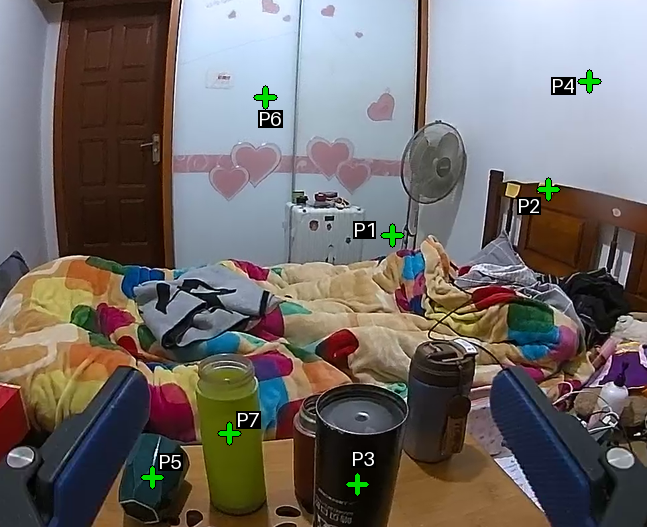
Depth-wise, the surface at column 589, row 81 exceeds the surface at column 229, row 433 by 86 centimetres.
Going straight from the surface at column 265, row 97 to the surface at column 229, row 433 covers 215 centimetres.
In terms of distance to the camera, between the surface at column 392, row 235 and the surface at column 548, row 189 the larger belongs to the surface at column 392, row 235.
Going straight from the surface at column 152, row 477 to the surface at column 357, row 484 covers 24 centimetres.
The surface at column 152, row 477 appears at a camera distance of 36 centimetres.
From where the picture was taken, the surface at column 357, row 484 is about 25 centimetres away.
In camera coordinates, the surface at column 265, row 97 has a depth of 219 centimetres.
